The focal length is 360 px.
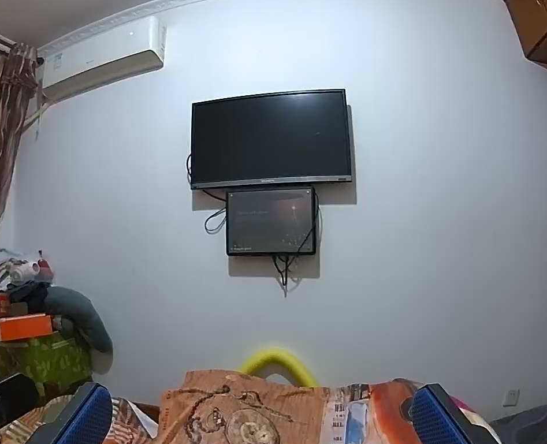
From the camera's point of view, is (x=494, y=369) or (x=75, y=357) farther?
(x=75, y=357)

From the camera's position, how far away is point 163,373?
1.655 m

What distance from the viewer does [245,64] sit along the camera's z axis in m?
1.732

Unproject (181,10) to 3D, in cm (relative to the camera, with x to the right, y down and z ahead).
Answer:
(-52.1, -130.7, 184.1)

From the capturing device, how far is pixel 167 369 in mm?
1652

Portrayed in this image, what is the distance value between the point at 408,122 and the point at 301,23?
76.7cm

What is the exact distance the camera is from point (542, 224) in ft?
4.597

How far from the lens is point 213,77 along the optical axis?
175.7 centimetres

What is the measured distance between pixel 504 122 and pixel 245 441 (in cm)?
178.0

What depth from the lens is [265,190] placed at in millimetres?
1574

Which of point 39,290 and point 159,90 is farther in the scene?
point 159,90

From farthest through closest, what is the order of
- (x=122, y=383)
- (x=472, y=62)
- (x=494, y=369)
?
1. (x=122, y=383)
2. (x=472, y=62)
3. (x=494, y=369)

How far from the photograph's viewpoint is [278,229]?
154.8cm

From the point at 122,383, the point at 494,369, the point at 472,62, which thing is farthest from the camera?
the point at 122,383

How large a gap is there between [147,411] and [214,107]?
1356 millimetres

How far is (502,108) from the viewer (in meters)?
1.488

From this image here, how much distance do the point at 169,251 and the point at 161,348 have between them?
49.9cm

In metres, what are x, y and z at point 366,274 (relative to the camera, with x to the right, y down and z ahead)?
(0.413, 0.224, 1.536)

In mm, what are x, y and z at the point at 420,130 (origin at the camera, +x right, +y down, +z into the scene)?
(687, -455, 1552)

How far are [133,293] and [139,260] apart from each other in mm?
173

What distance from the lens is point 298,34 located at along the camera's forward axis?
1700 millimetres

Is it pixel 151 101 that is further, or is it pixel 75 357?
pixel 151 101

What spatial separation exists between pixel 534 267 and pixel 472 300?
389 mm
